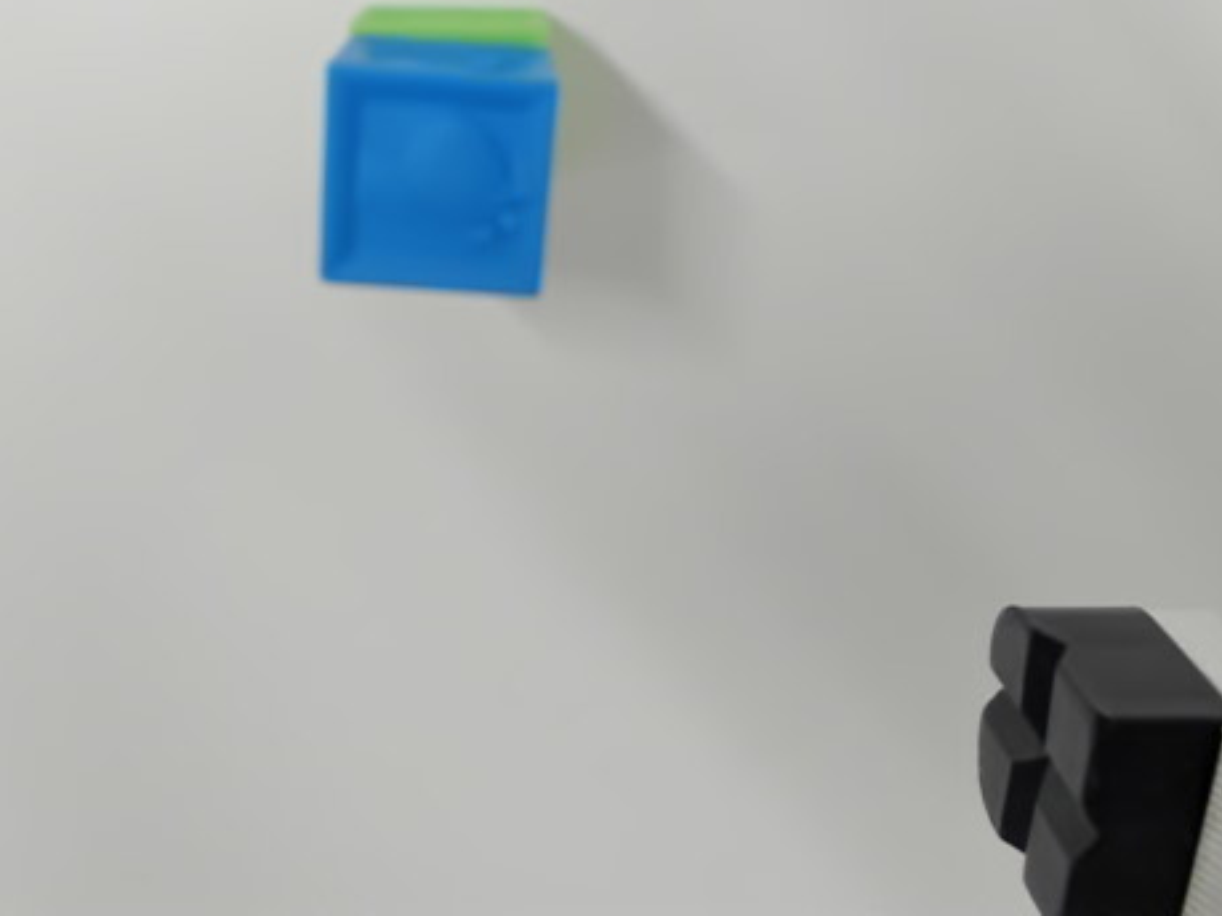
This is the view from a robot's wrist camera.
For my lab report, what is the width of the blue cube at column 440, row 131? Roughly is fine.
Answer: 0.05m
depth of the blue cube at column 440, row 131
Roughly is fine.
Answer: 0.32m
